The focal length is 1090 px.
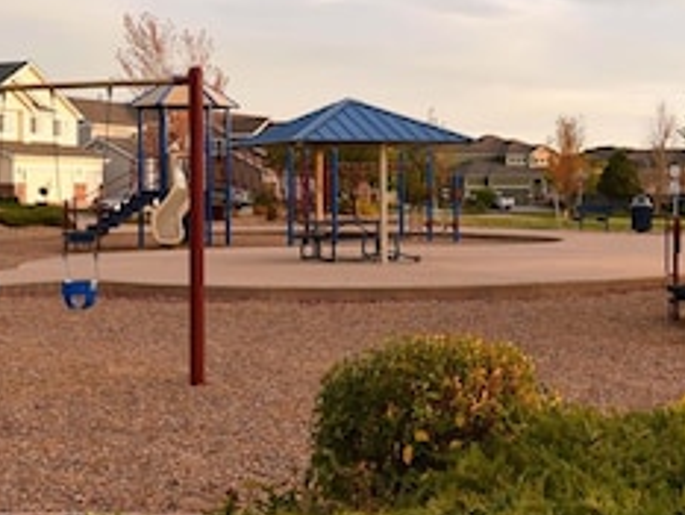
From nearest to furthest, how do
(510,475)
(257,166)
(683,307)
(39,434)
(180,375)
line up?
(510,475), (39,434), (180,375), (683,307), (257,166)

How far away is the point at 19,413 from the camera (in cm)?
930

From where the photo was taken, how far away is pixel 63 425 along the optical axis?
8.80m

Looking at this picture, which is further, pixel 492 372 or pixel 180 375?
pixel 180 375

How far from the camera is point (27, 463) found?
759 centimetres

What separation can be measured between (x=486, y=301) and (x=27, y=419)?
31.6 feet

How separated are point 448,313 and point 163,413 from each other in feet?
24.8

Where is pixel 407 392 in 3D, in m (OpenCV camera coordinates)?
(0.33, 0.67, 5.52)

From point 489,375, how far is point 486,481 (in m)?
0.78

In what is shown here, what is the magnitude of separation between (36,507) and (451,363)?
2.61 m

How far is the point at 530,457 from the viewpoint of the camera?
5.03 meters

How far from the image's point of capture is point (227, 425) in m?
8.74

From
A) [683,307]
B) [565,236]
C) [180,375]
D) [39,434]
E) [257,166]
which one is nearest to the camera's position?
[39,434]

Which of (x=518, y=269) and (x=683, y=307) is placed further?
(x=518, y=269)

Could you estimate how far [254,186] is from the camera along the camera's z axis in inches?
2057

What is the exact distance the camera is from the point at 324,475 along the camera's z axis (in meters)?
5.66

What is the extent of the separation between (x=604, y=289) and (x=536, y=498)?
566 inches

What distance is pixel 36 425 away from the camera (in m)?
8.82

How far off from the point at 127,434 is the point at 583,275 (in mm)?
12585

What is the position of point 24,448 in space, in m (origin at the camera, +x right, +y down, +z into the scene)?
(-2.23, 1.33, 8.03)

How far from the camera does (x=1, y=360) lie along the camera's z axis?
39.8 ft

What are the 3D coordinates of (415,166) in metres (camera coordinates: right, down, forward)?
(4.07, -5.02, 59.34)

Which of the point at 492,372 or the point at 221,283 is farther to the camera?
the point at 221,283
